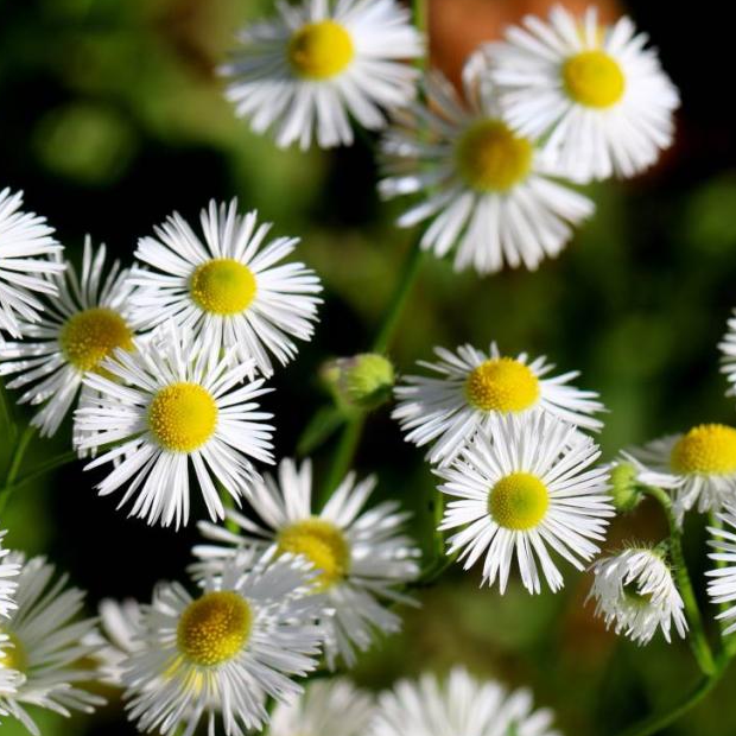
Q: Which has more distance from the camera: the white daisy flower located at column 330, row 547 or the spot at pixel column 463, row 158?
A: spot at pixel column 463, row 158
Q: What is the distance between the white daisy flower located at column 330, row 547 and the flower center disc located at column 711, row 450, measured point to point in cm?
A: 3.1
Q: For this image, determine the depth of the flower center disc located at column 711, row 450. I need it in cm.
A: 15.1
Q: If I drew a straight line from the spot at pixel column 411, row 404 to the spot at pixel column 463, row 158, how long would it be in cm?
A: 3.9
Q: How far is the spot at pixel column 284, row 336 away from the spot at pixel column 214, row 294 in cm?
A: 0.7
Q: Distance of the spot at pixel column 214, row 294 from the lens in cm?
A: 14.4
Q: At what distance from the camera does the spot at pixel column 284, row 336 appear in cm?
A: 14.8
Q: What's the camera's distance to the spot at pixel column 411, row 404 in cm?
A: 14.7
